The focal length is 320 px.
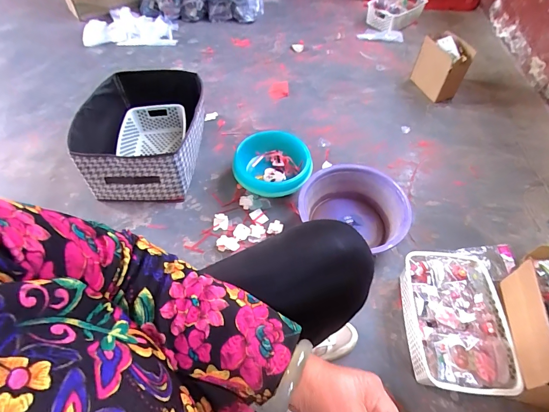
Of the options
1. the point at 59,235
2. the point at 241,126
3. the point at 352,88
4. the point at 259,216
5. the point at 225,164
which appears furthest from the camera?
the point at 352,88

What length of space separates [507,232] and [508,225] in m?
0.026

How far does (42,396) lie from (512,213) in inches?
46.62

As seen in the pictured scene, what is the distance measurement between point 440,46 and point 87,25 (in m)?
2.022

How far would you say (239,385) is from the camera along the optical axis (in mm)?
304

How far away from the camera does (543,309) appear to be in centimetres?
61.0

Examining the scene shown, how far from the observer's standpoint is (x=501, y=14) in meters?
1.593

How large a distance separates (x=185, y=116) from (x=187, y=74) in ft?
0.510

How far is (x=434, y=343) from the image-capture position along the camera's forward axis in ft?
2.210

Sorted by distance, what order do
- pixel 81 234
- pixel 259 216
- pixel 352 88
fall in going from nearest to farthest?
pixel 81 234
pixel 259 216
pixel 352 88

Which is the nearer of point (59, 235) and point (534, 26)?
point (59, 235)

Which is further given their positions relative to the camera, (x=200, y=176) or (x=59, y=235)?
(x=200, y=176)

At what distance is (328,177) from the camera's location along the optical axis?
3.117 feet

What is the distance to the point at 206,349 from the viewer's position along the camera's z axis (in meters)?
0.296

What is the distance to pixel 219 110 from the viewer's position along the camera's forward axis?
4.241 feet

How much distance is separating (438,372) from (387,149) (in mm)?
729

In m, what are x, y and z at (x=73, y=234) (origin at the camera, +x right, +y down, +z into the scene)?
(-0.165, 0.024, 0.266)

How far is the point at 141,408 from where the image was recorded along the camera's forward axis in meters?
0.194

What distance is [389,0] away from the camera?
5.145 feet

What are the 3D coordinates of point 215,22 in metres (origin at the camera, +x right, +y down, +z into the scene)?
(-0.359, -1.104, 1.954)

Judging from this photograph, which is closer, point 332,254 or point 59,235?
point 59,235

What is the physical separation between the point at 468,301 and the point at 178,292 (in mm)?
681

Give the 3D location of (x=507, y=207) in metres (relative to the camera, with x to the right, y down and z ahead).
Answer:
(0.726, 0.005, 1.011)
